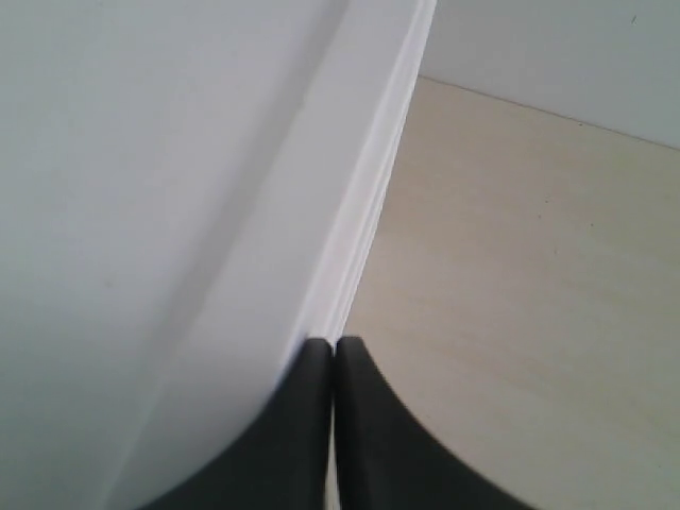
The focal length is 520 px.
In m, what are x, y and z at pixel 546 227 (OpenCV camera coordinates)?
(0.155, -0.003, 0.391)

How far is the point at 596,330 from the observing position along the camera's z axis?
350 mm

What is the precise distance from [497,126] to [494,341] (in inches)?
7.51

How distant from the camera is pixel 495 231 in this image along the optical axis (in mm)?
388

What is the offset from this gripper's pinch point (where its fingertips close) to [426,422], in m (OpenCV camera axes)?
(0.053, 0.081, 0.194)

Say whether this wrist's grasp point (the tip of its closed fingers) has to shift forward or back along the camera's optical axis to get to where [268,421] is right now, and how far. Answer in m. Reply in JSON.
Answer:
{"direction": "back", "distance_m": 0.040}

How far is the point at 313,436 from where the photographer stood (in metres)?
0.077

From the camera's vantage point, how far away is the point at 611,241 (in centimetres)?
38.8

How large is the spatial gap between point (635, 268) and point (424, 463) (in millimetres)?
367

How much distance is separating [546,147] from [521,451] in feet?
0.794

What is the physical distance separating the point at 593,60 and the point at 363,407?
1.280 ft

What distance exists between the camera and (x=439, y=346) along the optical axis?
339 mm

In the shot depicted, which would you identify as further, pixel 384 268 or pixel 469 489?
pixel 384 268

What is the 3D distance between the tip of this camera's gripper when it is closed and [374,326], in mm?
226

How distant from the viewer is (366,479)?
6.6 centimetres

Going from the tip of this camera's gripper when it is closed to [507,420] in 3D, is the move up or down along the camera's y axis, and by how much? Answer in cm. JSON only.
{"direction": "down", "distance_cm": 8.1}

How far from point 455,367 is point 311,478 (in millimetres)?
282

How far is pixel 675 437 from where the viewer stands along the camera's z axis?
0.317m

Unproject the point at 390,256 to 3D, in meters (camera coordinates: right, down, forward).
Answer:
(0.037, 0.017, 0.371)

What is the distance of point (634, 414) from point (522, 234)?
0.136m

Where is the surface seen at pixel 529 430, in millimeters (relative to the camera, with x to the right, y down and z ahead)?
(114, 118, 315)

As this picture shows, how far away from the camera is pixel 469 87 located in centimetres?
46.1

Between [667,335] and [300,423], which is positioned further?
[667,335]

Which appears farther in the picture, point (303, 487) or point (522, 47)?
point (522, 47)

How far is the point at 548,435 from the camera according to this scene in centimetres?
31.4
